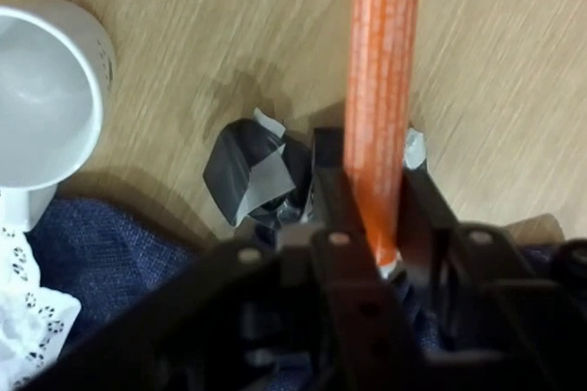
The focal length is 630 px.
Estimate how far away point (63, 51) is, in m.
0.367
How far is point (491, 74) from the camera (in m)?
0.403
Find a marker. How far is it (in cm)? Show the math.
Location: (385, 20)
Opposite edges: (350, 47), (414, 50)
Span in pixels = √((414 - 350)² + (50 - 47)²) = 64 px
True span ≈ 1.6 cm
Depth = focal length × true span / span in pixels = 630 × 1.6 / 64 = 15.8 cm
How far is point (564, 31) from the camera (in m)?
0.394
